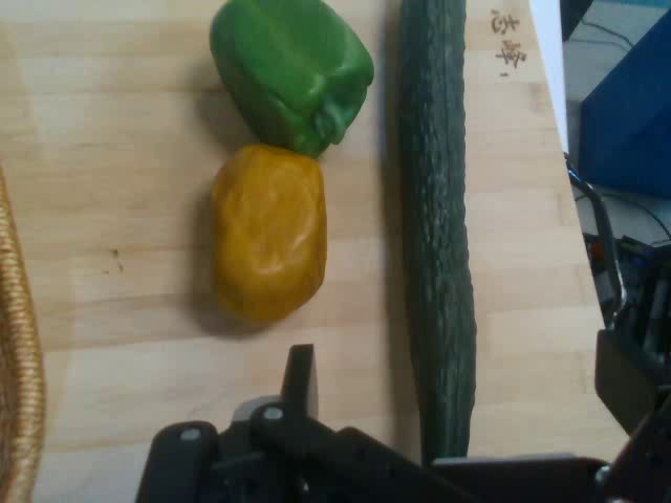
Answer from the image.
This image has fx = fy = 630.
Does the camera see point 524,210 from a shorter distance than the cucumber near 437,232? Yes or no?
No
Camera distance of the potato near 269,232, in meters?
0.287 meters
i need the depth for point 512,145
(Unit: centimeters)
38.1 centimeters
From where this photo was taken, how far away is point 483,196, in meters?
0.369 meters
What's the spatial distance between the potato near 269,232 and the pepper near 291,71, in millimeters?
81 millimeters
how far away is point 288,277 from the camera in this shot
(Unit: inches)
11.3 inches
